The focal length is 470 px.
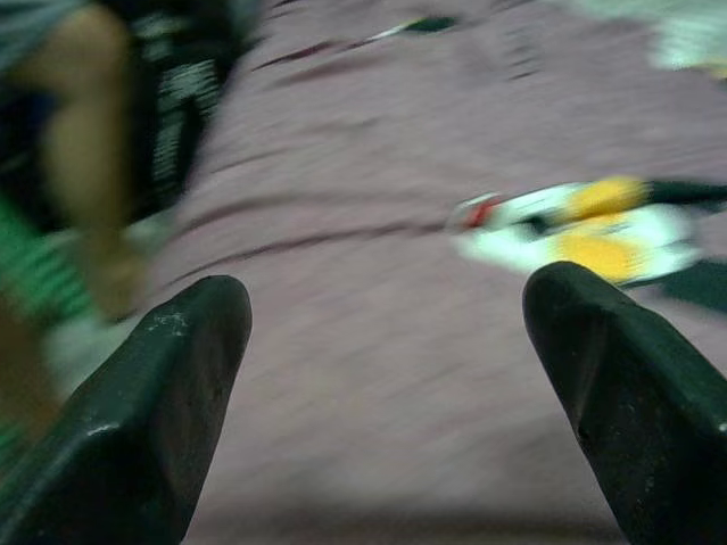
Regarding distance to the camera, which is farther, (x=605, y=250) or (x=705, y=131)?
(x=705, y=131)

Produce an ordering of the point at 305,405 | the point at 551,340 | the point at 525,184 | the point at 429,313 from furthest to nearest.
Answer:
1. the point at 525,184
2. the point at 429,313
3. the point at 305,405
4. the point at 551,340

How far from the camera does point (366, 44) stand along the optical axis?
554 millimetres

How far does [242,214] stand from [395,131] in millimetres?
136

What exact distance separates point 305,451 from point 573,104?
345mm

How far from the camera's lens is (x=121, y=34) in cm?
81.2

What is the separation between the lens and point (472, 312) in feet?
0.62

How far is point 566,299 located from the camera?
8.5 centimetres

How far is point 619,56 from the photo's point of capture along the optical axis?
1.442 ft

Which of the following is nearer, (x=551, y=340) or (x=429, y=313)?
(x=551, y=340)

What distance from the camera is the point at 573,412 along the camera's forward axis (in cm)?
8.4

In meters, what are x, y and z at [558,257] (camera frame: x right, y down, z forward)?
(0.092, -0.007, 0.219)

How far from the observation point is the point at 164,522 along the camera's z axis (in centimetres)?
6.6

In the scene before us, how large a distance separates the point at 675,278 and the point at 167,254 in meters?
0.27

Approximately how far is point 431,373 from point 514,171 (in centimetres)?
16.8

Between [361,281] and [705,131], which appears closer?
[361,281]

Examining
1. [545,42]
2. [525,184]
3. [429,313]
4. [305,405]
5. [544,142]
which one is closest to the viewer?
[305,405]

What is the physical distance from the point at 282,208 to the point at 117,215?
68.5 centimetres

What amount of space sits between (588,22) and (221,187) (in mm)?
464

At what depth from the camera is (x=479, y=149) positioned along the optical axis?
31.3cm

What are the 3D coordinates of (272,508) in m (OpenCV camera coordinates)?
(-0.027, 0.069, 0.136)

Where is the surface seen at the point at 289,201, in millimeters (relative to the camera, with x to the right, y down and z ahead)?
(-45, -43, 284)

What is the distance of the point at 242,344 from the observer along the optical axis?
0.10 metres
